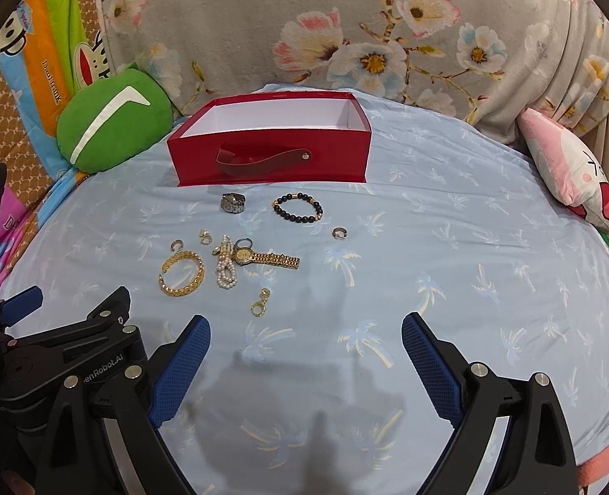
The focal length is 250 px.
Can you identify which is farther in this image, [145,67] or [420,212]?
[145,67]

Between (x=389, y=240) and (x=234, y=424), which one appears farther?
(x=389, y=240)

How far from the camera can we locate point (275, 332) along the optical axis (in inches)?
8.78

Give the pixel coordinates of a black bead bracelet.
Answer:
(297,208)

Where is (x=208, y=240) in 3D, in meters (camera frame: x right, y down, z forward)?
(-0.123, -0.010, 0.310)

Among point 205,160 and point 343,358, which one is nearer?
point 343,358

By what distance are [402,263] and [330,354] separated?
0.450ft

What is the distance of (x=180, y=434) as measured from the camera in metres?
0.150

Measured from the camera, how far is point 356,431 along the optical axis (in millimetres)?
158

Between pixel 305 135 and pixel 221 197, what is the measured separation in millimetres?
150

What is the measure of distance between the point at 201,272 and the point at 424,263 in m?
0.259

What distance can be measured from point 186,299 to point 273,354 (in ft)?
0.372

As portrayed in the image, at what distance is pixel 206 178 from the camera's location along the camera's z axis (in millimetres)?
398

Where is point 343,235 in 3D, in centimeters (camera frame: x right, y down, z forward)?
(4.8, -1.5, 31.3)

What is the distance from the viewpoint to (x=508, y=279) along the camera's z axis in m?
0.252

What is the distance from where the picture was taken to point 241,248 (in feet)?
0.953

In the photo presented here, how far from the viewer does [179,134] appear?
0.382 metres

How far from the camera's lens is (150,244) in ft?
1.006
